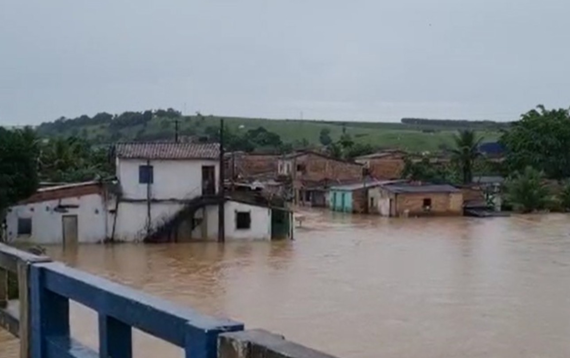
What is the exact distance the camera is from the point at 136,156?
122ft

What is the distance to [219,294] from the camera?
78.3 feet

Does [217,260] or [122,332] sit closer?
[122,332]

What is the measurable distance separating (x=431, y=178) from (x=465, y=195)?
1000 centimetres

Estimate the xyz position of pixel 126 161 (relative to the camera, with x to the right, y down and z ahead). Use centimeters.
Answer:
(-693, -77, 3712)

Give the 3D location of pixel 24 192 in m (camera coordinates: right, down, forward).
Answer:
(-9.20, 0.48, 30.21)

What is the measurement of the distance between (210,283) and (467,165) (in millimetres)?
44517

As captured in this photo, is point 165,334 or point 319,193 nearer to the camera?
point 165,334

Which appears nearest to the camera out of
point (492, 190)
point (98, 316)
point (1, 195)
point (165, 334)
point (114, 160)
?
point (165, 334)

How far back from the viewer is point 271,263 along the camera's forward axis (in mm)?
31038

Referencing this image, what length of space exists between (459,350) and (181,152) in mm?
23276

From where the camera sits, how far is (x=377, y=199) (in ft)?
188

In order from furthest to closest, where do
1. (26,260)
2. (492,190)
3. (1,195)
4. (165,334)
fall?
(492,190)
(1,195)
(26,260)
(165,334)

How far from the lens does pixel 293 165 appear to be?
226ft

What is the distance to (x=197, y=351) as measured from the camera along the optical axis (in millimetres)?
2591

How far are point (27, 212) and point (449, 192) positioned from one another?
29.6 meters

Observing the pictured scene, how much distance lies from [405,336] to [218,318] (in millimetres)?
15365

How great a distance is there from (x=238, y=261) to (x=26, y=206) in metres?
9.87

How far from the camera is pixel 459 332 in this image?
18032 millimetres

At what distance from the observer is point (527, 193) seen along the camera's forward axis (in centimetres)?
5965

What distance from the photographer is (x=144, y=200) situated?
1467 inches

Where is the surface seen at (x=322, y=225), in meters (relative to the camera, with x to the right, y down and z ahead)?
(2.17, 2.69, 49.43)
